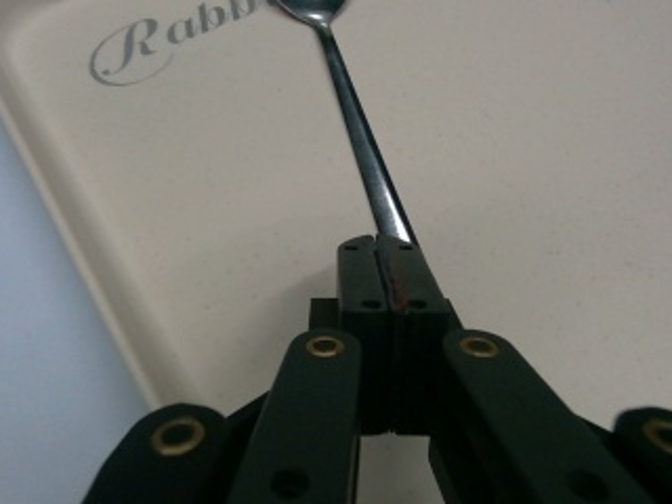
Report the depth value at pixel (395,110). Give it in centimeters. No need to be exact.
15 centimeters

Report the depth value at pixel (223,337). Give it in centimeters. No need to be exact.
11 centimeters

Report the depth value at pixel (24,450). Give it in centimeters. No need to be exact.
10 centimeters

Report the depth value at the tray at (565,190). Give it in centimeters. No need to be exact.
14 centimeters

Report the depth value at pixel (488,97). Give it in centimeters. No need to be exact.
16 centimeters

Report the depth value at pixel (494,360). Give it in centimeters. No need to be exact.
7 centimeters

